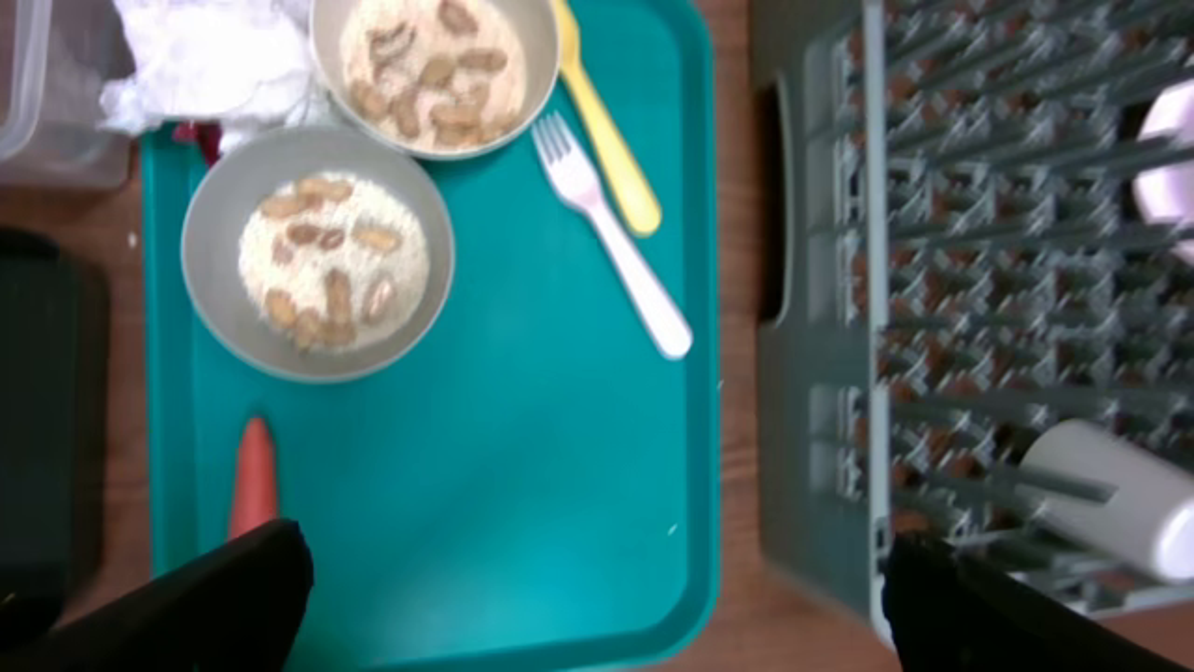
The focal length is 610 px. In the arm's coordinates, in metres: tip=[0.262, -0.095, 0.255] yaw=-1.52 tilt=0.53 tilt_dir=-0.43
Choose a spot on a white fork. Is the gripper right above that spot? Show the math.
White fork: pixel (569, 168)
Spot straight below the gripper: (477, 399)
Error right in the image ≈ 0.051 m
Error up in the image ≈ 0.134 m
Image right, in the arm's axes = (cos(yaw), sin(yaw)) = (cos(-1.52), sin(-1.52)) = (0.051, -0.999)
Image up, in the arm's axes = (-sin(yaw), cos(yaw)) = (0.999, 0.051)
Move = error right × image right + error up × image up = 0.051 × (0.051, -0.999) + 0.134 × (0.999, 0.051) = (0.136, -0.044) m
Goal = tip + move = (0.262, -0.095) + (0.136, -0.044) = (0.398, -0.139) m
Length of the move = √(0.136² + (-0.044)²) = 0.143 m
Lined up (within 0.02 m)? 0.143 ≥ 0.02, so no
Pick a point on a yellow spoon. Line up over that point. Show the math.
Yellow spoon: pixel (637, 198)
Spot straight below the gripper: (477, 399)
Error right in the image ≈ 0.091 m
Error up in the image ≈ 0.119 m
Image right, in the arm's axes = (cos(yaw), sin(yaw)) = (cos(-1.52), sin(-1.52)) = (0.051, -0.999)
Image up, in the arm's axes = (-sin(yaw), cos(yaw)) = (0.999, 0.051)
Move = error right × image right + error up × image up = 0.091 × (0.051, -0.999) + 0.119 × (0.999, 0.051) = (0.124, -0.085) m
Goal = tip + move = (0.262, -0.095) + (0.124, -0.085) = (0.386, -0.180) m
Length of the move = √(0.124² + (-0.085)²) = 0.150 m
Already lined up (within 0.02 m)? 0.150 ≥ 0.02, so no
